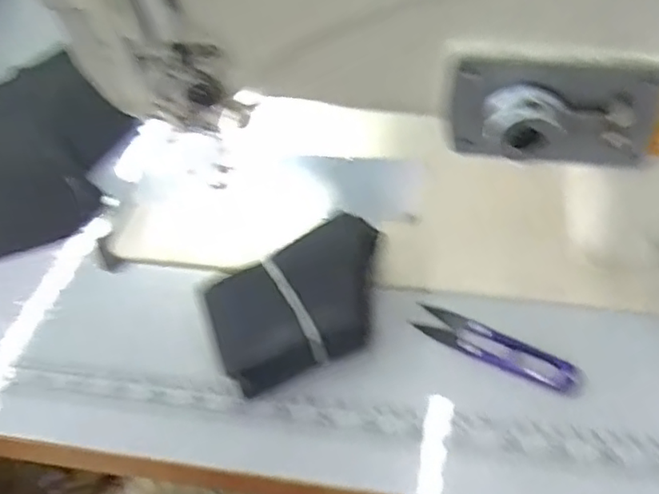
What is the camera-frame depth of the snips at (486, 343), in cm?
37.7
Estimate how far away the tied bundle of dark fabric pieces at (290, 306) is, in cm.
38.6
